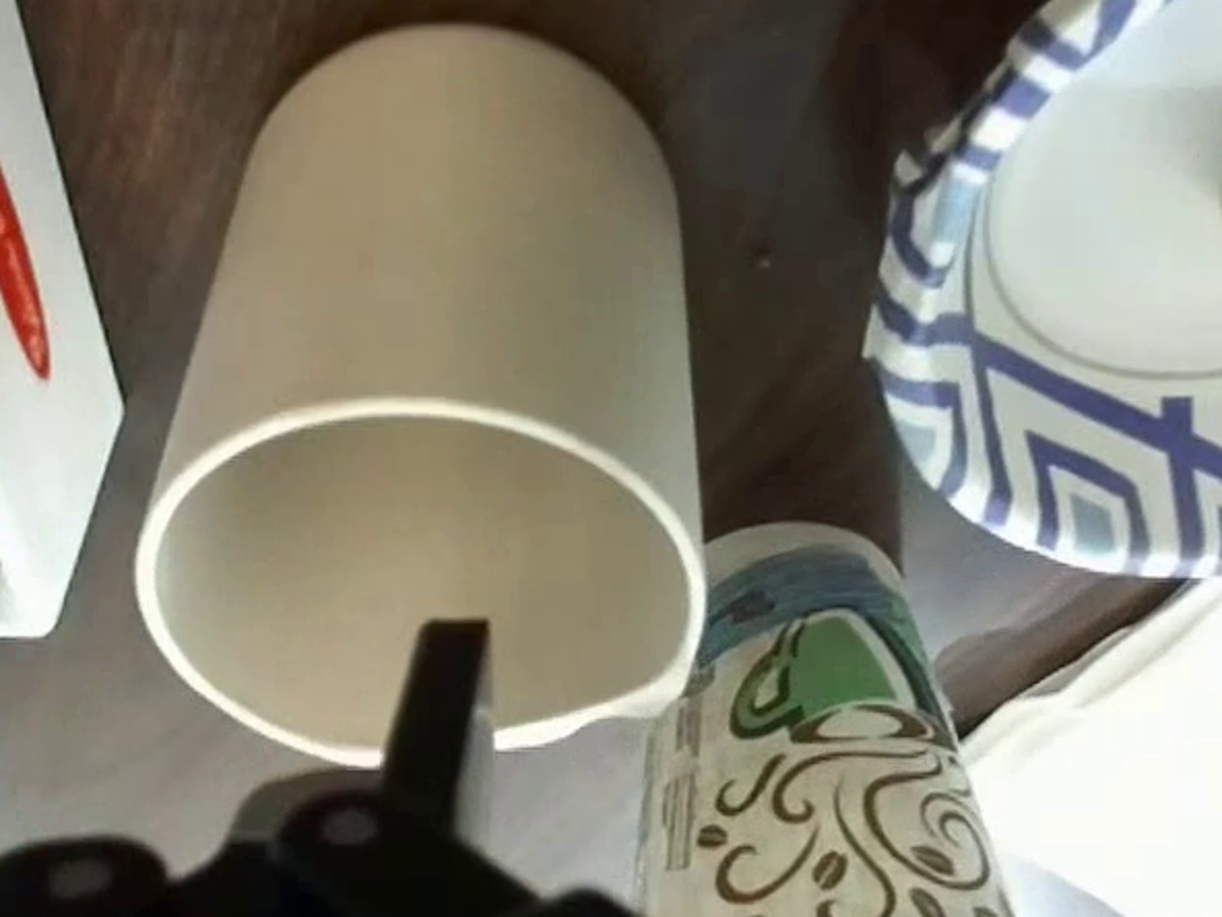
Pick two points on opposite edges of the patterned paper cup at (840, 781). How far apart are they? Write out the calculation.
True size ≈ 6.7 cm
Opposite edges: (638, 853), (953, 742)
Size in pixels = sqrt((953 - 638)^2 + (853 - 742)^2) = 334 px
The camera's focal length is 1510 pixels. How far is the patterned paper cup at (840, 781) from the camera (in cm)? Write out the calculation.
Distance = focal length * true size / size in pixels = 1510 * 6.7 / 334 = 30.3 cm
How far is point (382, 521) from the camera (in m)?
0.26
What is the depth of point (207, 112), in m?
0.27
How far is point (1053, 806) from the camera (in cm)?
41.1
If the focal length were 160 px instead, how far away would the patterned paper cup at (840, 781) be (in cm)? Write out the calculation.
Distance = focal length * true size / size in pixels = 160 * 6.7 / 334 = 3.2 cm
